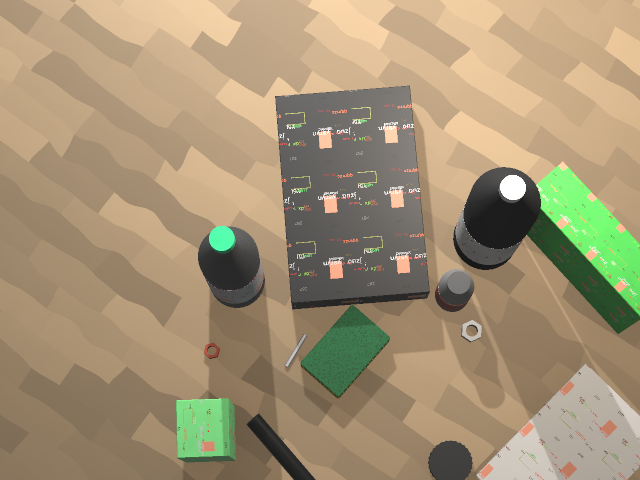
Range to the surface at column 587, row 434? [m] Approximately 1.96 metres.
what is distance of the bottle near column 454, row 290 to the camera
[m] Approximately 1.91 metres.
Could you work out the distance between the sponge near column 345, row 351 and the bottle near column 454, row 290? [m] Approximately 0.17 metres.
